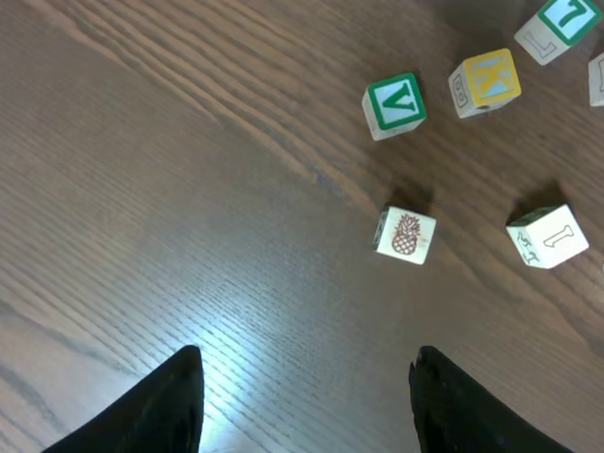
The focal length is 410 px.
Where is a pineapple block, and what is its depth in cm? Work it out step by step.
Position in the image: (405, 232)
Edge pixels: (377, 227), (430, 242)
Size in pixels = √((430 - 377)² + (242 - 227)²) = 55 px
Physical size ≈ 3.4 cm
Depth = focal length · physical size / size in pixels = 410 · 3.4 / 55 = 25.3 cm
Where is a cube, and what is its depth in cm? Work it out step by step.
Position in the image: (483, 81)
Edge pixels: (476, 57), (491, 109)
Size in pixels = √((491 - 476)² + (109 - 57)²) = 54 px
Physical size ≈ 3.3 cm
Depth = focal length · physical size / size in pixels = 410 · 3.3 / 54 = 25.1 cm
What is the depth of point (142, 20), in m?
0.288
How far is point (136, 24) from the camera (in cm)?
28.8
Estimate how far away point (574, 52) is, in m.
0.278
